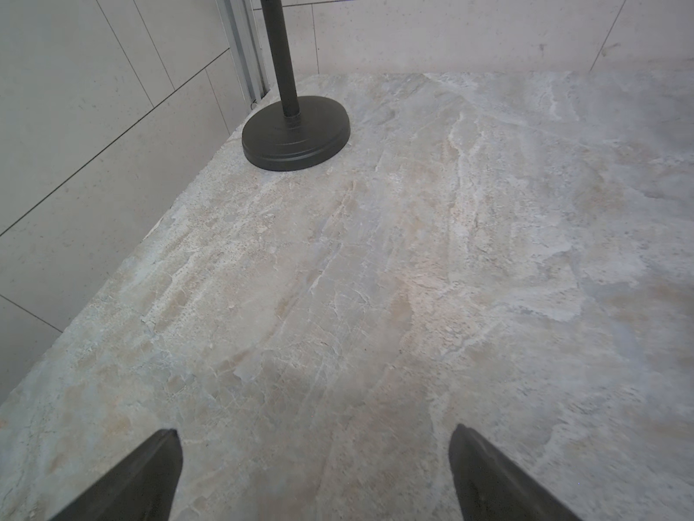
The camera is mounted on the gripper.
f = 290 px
| the surface at (448, 471) camera distance | 130mm |
| the surface at (96, 410) camera distance | 150mm |
| camera range to the surface at (361, 249) | 211mm |
| the surface at (25, 480) compared to the surface at (83, 80), nearer | the surface at (25, 480) |
